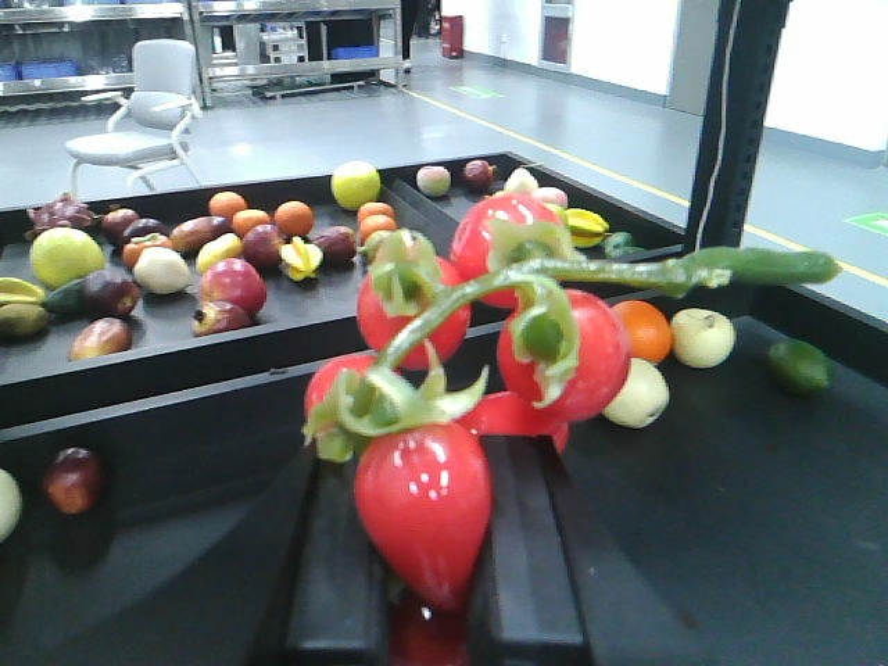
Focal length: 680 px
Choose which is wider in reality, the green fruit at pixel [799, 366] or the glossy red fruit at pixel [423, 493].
The green fruit.
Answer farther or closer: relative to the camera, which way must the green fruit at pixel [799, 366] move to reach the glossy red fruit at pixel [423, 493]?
Closer.
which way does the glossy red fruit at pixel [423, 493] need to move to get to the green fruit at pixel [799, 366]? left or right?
Right.
